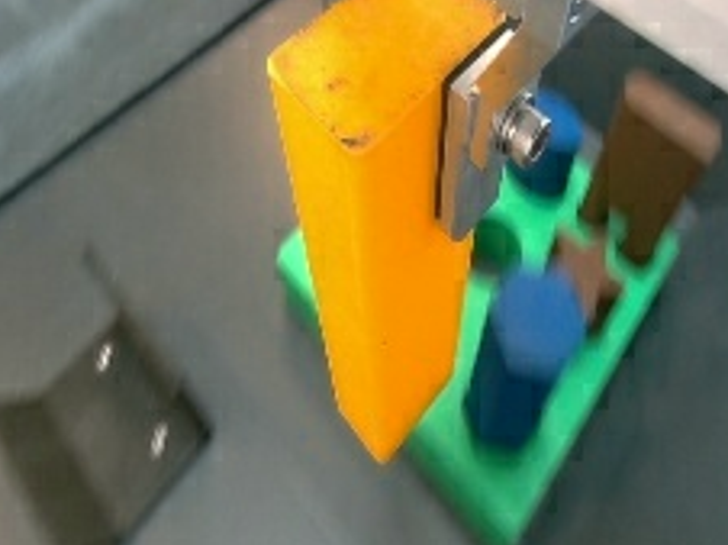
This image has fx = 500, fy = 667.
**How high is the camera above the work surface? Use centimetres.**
37.8 centimetres

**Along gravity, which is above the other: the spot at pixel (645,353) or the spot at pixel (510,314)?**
the spot at pixel (510,314)

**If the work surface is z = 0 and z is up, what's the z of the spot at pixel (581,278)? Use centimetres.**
10.1 centimetres

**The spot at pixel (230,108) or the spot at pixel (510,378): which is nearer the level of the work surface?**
the spot at pixel (230,108)

